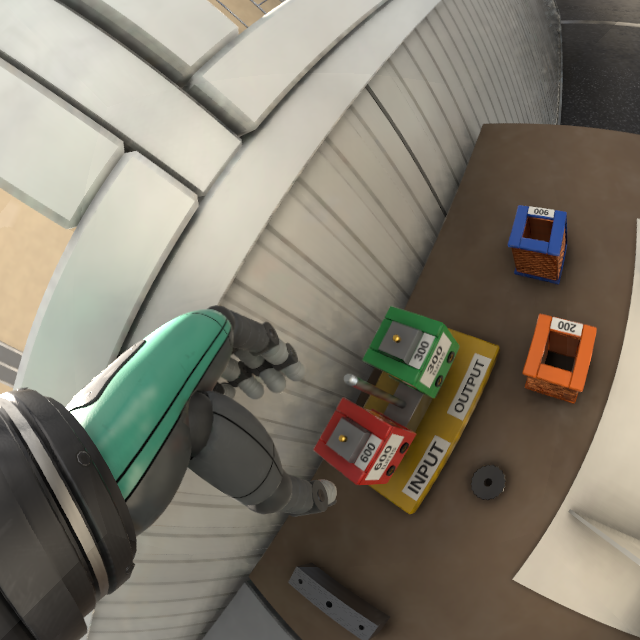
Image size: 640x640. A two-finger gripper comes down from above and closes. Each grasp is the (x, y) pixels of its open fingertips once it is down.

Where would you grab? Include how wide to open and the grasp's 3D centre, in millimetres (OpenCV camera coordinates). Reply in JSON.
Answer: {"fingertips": [[506, 240], [574, 249]], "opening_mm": 84, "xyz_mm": [244, -83, 283]}

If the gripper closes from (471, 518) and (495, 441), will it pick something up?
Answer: Yes

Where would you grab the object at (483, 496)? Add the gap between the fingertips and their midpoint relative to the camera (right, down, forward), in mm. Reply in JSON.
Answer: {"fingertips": [[480, 457], [498, 507]], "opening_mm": 56, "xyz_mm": [166, 159, 249]}

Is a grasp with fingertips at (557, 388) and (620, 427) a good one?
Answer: No

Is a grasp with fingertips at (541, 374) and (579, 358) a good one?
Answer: No

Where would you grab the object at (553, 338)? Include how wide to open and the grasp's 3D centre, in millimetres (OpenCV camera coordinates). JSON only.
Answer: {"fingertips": [[521, 350], [596, 371]], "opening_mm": 81, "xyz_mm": [222, 38, 232]}

